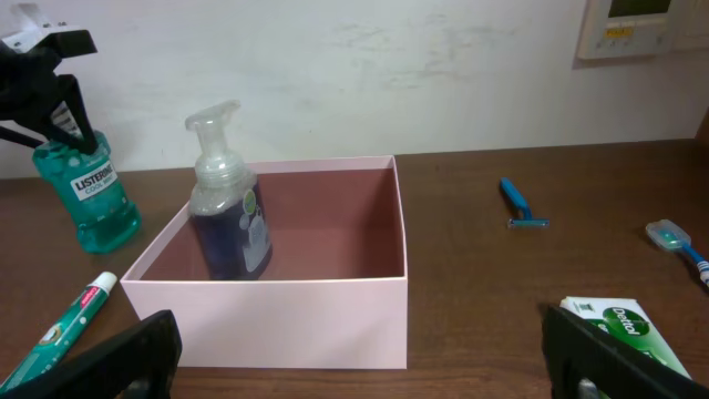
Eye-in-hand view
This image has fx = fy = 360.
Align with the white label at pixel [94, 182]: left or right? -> left
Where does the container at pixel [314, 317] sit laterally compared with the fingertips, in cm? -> left: 2.5 cm
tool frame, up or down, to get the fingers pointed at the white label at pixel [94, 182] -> down
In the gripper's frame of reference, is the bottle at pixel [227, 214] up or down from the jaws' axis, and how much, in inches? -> down: 2.9 in
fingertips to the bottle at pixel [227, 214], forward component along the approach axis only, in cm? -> roughly 21.0 cm
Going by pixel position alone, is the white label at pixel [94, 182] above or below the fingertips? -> above
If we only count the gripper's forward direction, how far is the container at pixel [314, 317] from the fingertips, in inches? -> roughly 4.4 in
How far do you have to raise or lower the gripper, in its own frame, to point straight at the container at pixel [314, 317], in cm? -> down: 10.0 cm
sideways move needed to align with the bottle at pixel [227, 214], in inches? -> left: 4.3 in
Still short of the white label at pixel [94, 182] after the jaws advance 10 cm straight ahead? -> yes
